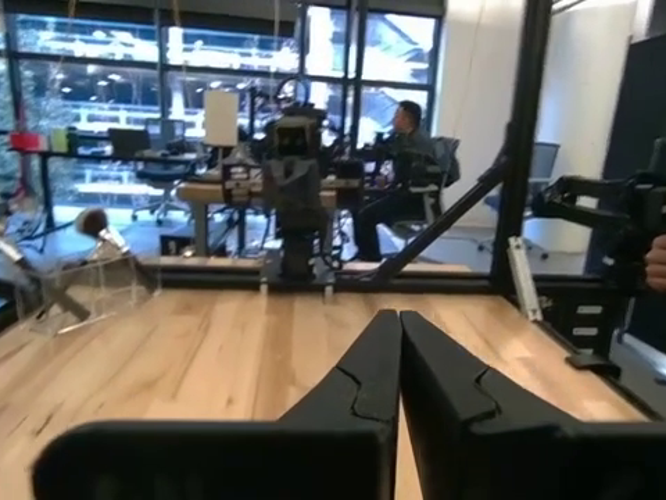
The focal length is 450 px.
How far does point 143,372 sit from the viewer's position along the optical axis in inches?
19.55

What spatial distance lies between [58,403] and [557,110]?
432.7cm

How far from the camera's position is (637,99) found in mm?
2501

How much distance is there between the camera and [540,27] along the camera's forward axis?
677 millimetres

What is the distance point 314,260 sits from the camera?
2.615 ft

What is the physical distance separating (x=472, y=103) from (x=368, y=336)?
14.577ft

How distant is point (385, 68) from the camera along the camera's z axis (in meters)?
4.305

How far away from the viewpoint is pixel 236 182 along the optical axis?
59.5 centimetres

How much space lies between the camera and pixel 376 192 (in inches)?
110.24

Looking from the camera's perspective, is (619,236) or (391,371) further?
(619,236)

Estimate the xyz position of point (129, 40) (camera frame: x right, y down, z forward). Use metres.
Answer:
(-1.814, -1.869, 4.123)

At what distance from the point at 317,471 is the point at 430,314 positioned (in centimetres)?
67.3

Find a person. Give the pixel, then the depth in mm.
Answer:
(401,139), 2825 mm

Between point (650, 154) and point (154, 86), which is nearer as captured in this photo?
point (650, 154)

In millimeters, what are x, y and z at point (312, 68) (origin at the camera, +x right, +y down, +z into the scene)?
(-185, -1705, 4259)

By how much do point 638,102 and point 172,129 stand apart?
11.968 ft

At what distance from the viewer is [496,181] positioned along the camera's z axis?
28.99 inches
